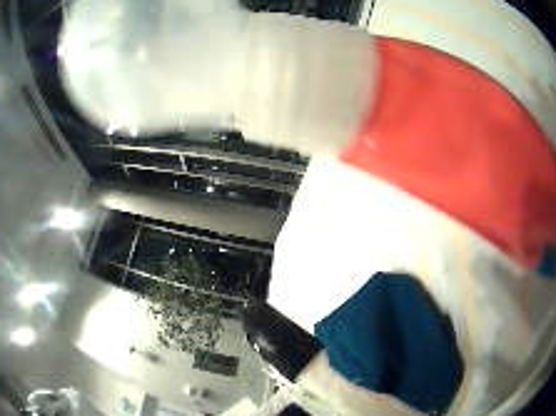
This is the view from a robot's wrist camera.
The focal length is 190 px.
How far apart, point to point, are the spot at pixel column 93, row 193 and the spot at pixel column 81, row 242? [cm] 115.1 cm
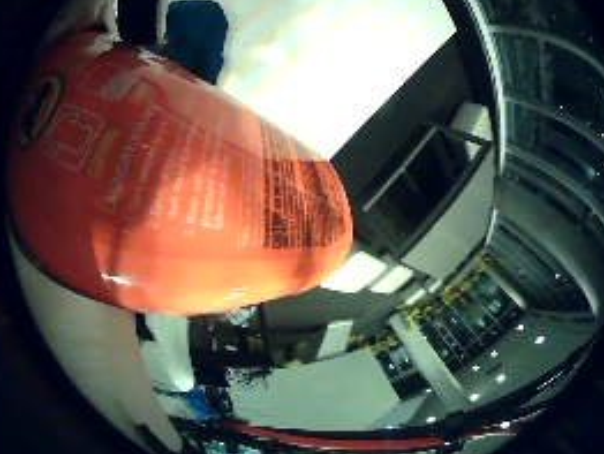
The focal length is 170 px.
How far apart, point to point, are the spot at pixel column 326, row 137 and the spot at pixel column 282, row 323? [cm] 301.1 cm
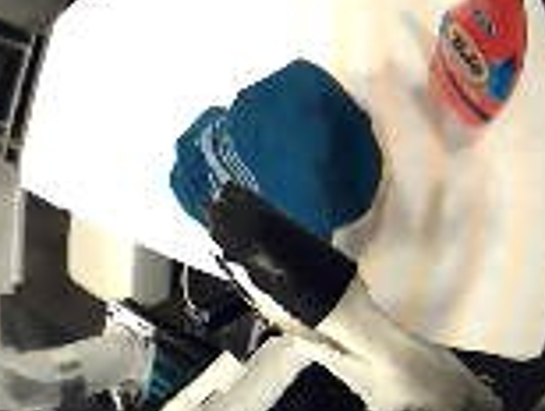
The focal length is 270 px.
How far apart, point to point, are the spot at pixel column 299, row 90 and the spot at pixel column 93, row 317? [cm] 207.8 cm
